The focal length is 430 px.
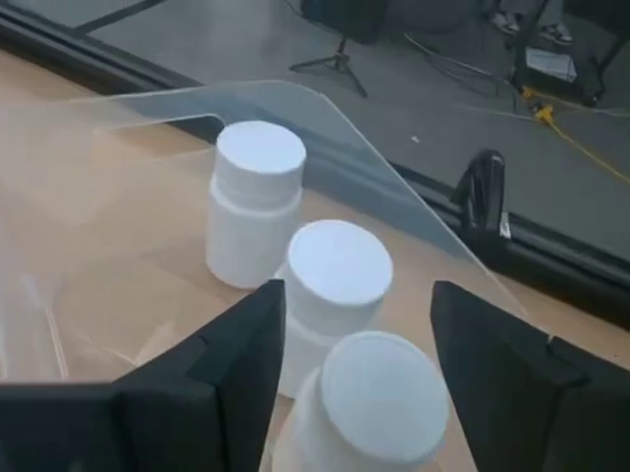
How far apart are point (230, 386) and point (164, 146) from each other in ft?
0.777

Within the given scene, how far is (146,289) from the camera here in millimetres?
201

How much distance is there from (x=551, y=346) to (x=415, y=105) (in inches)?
91.21

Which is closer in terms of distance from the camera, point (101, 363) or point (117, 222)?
point (101, 363)

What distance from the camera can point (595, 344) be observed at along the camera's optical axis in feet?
0.795

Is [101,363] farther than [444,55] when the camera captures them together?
No

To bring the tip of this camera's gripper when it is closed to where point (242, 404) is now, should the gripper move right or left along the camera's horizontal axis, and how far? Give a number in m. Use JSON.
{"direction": "left", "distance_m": 0.023}

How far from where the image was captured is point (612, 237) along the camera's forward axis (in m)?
1.671

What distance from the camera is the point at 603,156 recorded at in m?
2.123

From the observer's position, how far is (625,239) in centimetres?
168.3

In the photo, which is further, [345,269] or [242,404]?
[345,269]

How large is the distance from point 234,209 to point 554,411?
0.132 m

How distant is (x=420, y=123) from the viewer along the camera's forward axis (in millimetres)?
2095

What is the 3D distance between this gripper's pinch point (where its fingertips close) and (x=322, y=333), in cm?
2.9

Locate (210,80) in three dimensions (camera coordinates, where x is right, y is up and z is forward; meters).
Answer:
(-0.484, 0.723, 1.975)

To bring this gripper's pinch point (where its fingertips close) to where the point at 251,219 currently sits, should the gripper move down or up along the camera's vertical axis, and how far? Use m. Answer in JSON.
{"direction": "up", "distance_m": 0.025}

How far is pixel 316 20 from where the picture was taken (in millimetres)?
2673

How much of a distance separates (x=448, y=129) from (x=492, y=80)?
801 millimetres

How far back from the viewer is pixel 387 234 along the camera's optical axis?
26.5cm

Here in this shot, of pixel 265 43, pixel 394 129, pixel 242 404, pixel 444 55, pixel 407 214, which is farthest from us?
pixel 444 55

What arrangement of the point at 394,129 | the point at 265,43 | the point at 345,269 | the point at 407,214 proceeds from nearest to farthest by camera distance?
1. the point at 345,269
2. the point at 407,214
3. the point at 394,129
4. the point at 265,43

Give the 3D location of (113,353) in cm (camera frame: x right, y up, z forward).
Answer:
(-8.4, -4.9, 17.8)

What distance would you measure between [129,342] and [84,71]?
0.670 ft

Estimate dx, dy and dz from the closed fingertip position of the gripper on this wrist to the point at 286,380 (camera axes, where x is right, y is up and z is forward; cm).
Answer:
(-2.1, -3.2, 3.9)

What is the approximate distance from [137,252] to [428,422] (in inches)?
6.55

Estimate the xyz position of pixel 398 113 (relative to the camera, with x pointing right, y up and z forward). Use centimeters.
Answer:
(41.8, 61.4, 212.0)

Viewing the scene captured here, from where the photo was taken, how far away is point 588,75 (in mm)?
2626
